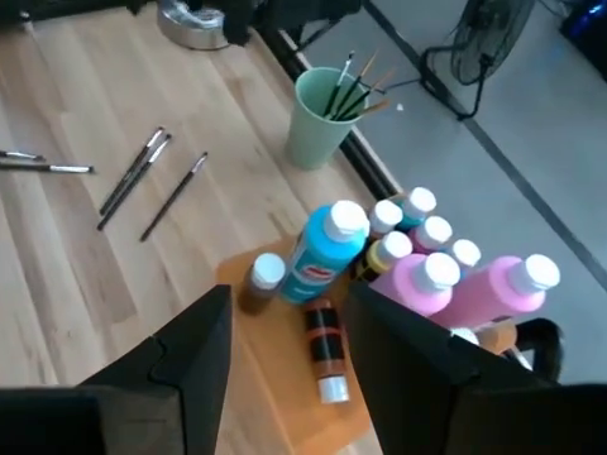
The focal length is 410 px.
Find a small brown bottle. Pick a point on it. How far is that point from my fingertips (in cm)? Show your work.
Where the fingertips would meet: at (296, 297), depth ≈ 10.9 cm
Small brown bottle: at (266, 273), depth ≈ 34.8 cm
Ahead = object depth - fingertip depth = 34.8 - 10.9 = 23.9 cm
Right of the fingertips ≈ -0.2 cm
Down from the fingertips ≈ 2.0 cm
Total distance = √(ahead² + right² + down²) = √(23.9² + (-0.2)² + 2.0²) = 24.0 cm
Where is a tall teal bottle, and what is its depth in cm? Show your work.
Pixel: (337, 229)
Opposite edges: (298, 240), (348, 265)
Size in the image = √((348 - 298)² + (265 - 240)²) = 56 px
Actual size ≈ 4.5 cm
Depth = focal length · actual size / size in the image = 410 · 4.5 / 56 = 32.9 cm
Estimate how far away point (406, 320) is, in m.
0.082
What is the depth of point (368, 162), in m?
0.537
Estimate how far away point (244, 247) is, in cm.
46.7
